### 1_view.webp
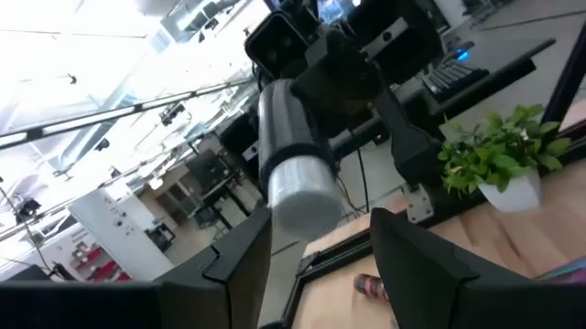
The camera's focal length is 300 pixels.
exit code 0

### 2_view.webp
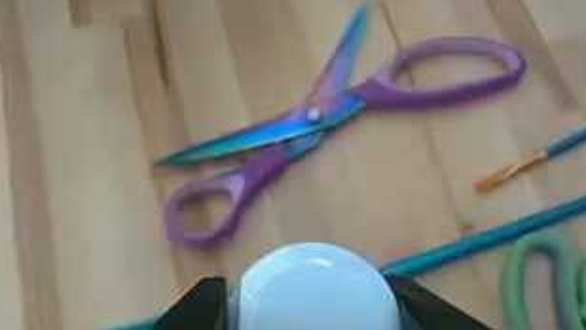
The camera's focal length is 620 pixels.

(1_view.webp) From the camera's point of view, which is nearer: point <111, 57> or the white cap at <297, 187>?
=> The white cap at <297, 187>
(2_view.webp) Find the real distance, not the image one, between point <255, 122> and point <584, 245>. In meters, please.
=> 0.18 meters
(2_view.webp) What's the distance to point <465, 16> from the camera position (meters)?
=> 0.37 meters
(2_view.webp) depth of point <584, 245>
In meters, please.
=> 0.31 meters
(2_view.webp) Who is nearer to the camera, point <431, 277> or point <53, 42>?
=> Point <431, 277>
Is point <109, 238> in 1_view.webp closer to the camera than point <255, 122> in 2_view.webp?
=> No
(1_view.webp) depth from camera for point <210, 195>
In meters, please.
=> 4.54 meters
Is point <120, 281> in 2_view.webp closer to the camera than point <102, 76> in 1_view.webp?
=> Yes
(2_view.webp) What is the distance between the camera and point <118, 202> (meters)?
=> 0.31 meters
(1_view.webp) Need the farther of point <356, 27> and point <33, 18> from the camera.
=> Point <33, 18>
